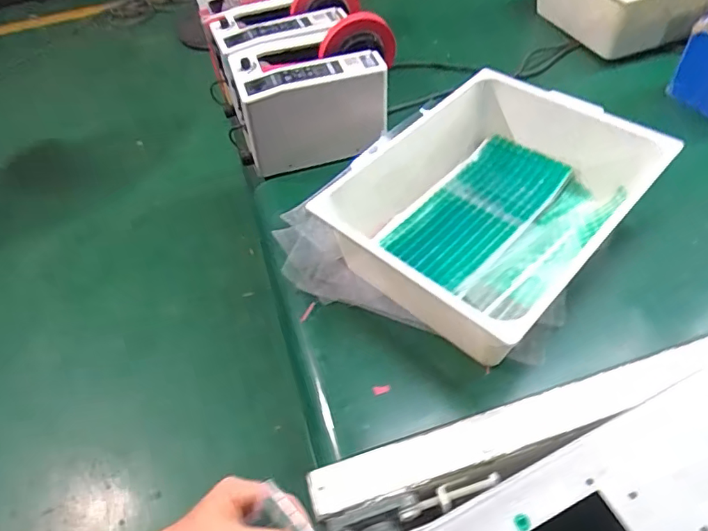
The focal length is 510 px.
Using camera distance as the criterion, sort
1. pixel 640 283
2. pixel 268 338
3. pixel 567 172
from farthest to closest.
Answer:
pixel 268 338, pixel 567 172, pixel 640 283

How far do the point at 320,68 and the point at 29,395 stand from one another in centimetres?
158.5

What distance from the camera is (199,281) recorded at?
1.689 metres

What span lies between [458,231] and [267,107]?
1.030ft

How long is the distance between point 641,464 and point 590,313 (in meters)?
0.253

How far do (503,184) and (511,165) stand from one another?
0.037 metres

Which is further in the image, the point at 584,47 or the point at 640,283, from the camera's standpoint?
the point at 584,47

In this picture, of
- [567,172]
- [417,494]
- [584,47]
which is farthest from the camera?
[584,47]

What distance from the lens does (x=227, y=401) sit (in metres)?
1.669

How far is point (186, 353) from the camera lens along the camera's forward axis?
5.576ft

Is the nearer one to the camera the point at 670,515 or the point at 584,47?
the point at 670,515

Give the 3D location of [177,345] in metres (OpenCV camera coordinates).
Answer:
(-0.578, 0.263, 1.694)

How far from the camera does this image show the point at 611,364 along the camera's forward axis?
0.561 metres

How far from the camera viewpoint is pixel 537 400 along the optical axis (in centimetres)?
54.2

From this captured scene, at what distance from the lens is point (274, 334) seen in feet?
5.335

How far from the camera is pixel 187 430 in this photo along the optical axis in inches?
65.68

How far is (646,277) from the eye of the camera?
62.8 cm

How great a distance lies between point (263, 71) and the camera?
76.2 cm

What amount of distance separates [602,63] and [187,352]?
1419mm

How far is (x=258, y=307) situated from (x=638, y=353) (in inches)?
47.50

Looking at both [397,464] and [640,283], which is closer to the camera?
[397,464]

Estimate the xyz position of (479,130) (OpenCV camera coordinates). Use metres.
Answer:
(0.184, -0.197, 0.749)

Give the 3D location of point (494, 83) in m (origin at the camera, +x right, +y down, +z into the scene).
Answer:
(0.195, -0.253, 0.711)
